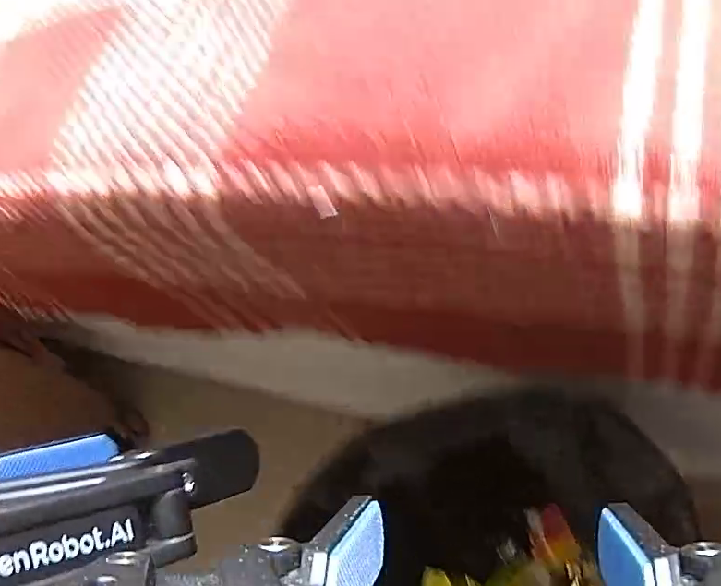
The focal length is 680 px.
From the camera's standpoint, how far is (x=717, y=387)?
23.5cm

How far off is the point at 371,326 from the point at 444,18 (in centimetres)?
13.4

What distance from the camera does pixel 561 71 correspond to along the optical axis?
6.61 inches

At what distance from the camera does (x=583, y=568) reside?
1.529ft

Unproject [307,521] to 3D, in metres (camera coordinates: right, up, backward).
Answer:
(-0.037, -0.146, -0.429)

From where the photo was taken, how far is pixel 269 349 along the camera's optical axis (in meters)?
0.643

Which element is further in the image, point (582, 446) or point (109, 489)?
point (582, 446)

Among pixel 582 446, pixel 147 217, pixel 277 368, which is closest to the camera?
pixel 147 217

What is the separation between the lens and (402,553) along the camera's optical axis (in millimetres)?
469

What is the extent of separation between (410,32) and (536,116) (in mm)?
53

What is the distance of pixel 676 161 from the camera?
0.478ft

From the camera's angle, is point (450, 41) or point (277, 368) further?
point (277, 368)

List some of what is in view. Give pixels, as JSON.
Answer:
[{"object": "bin", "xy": [469, 463]}]

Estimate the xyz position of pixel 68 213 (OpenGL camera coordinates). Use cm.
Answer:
(-11.4, 3.2, -24.9)

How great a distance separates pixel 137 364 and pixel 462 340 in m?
0.857

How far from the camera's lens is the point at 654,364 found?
231 millimetres

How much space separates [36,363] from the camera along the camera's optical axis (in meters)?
0.828

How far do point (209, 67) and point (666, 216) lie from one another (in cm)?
15.9
